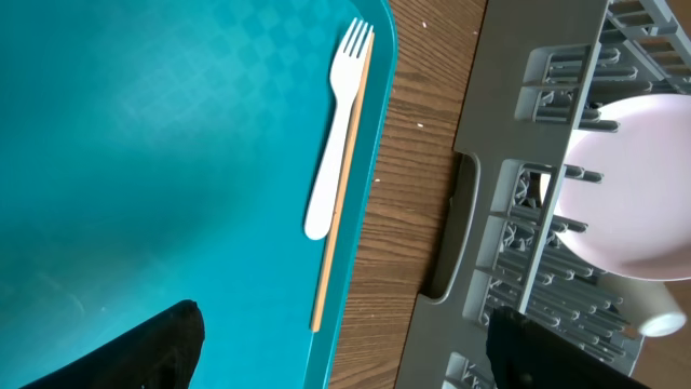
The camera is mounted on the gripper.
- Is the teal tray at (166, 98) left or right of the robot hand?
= left
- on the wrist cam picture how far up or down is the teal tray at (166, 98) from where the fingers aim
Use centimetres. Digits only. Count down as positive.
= -3.5
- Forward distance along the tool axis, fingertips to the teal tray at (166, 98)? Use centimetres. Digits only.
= 12.8
